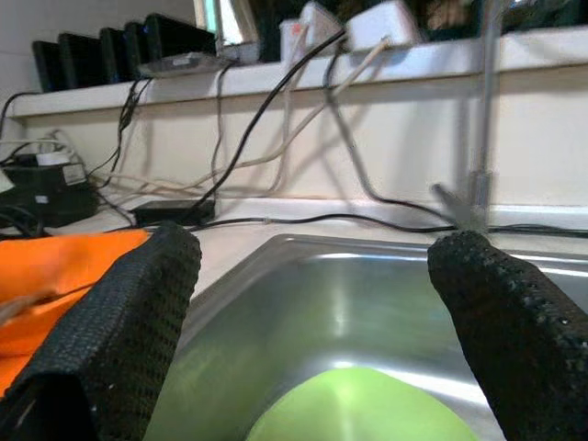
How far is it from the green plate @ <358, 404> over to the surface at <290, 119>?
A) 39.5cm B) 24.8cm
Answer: A
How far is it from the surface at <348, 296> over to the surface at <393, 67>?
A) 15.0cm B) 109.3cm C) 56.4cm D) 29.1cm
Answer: D
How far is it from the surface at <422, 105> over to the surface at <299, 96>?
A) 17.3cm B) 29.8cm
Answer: A
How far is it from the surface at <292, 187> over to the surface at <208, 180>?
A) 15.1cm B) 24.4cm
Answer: A
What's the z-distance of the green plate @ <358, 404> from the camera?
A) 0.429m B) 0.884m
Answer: A
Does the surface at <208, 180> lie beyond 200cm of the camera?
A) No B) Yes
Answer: A
